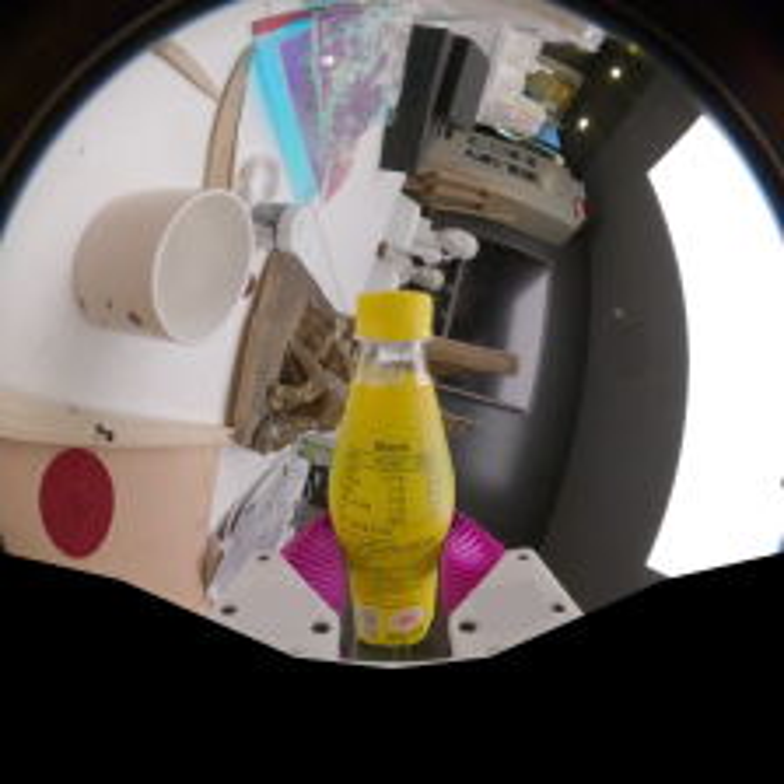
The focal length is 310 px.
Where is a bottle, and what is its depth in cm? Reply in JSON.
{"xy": [390, 474], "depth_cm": 10.5}
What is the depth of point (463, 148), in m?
2.238
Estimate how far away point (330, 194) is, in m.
0.373
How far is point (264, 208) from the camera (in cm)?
26.0
